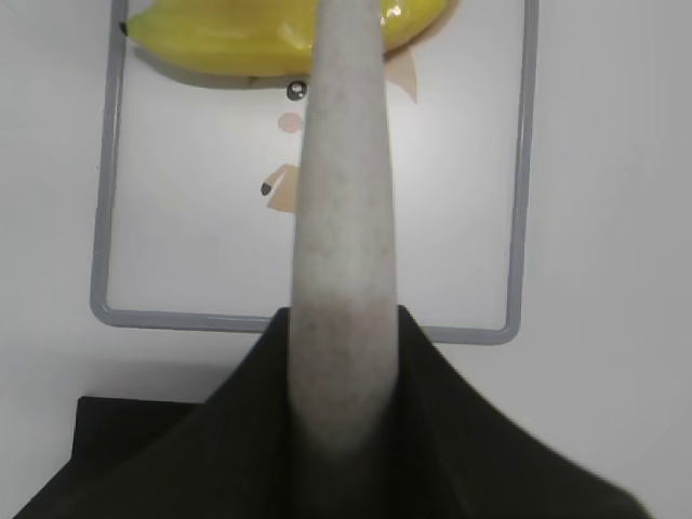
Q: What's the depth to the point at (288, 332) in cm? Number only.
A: 9.8
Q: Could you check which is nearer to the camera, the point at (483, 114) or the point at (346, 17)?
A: point at (346, 17)
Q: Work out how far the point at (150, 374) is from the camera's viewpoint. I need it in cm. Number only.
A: 27.4
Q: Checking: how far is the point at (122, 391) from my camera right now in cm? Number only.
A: 27.3
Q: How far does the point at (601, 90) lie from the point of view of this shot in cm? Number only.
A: 29.6
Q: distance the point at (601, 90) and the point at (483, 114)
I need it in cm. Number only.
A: 6.9
